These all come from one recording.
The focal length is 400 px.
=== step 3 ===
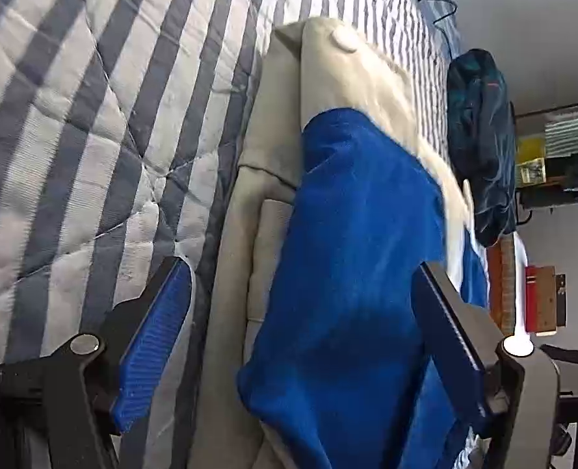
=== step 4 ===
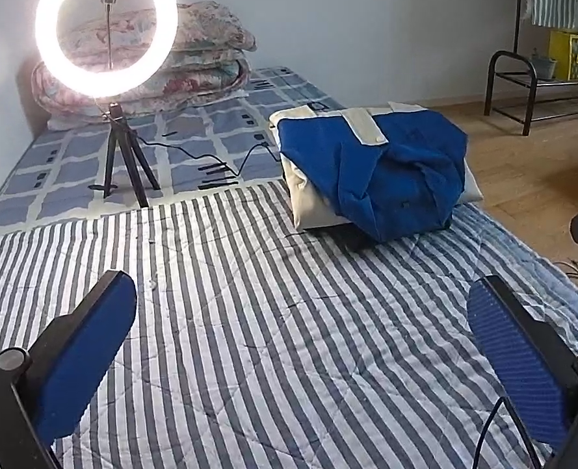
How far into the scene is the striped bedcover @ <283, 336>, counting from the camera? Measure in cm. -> 47.4 centimetres
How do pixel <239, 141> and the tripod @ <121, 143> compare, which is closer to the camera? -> the tripod @ <121, 143>
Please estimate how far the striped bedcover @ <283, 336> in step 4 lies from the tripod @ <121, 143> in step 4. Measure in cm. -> 47.5 centimetres
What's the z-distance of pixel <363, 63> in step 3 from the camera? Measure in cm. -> 18.1 centimetres
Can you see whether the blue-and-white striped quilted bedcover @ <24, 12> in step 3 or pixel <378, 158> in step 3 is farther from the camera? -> pixel <378, 158> in step 3
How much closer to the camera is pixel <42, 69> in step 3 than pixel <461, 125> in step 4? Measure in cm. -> 176.2 centimetres
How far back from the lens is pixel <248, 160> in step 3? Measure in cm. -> 16.5 centimetres
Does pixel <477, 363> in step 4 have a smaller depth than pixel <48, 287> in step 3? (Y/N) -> N
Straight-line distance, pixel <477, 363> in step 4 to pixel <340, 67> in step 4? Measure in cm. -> 173.0 centimetres
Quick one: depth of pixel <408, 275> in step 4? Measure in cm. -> 54.4 centimetres
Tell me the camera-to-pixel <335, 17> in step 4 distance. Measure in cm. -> 168.7 centimetres
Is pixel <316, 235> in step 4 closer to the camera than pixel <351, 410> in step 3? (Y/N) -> N
